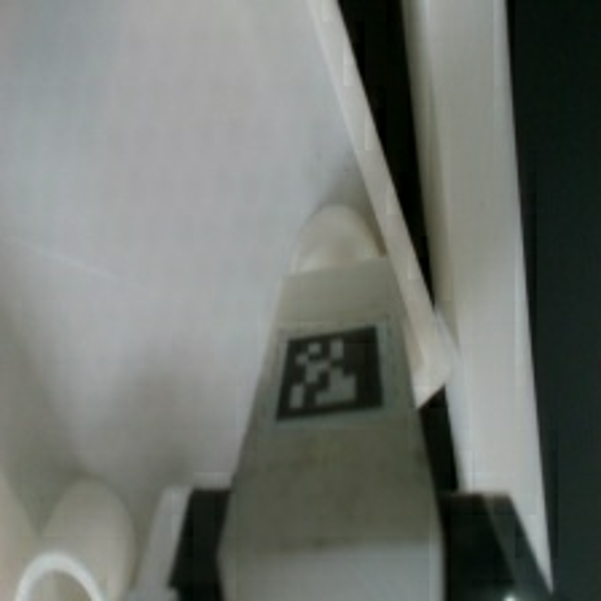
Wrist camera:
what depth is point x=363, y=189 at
approx. 14.9 cm

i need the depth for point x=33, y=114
approx. 14.5 cm

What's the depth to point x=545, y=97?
approx. 14.3 cm

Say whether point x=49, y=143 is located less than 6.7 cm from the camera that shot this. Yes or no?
no

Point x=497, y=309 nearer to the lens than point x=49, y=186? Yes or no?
yes

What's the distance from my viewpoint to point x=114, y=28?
approx. 14.0 cm

